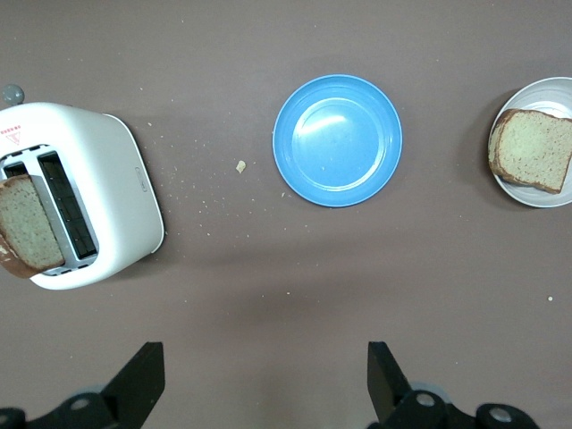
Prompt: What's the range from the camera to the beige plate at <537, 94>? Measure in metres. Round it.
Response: 0.53 metres

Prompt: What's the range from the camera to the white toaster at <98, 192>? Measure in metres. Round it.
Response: 0.41 metres

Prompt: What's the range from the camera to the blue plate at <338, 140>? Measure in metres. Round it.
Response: 0.54 metres

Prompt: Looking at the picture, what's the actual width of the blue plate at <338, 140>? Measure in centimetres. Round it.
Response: 20 centimetres

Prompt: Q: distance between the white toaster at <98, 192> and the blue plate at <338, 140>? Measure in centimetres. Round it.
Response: 34 centimetres

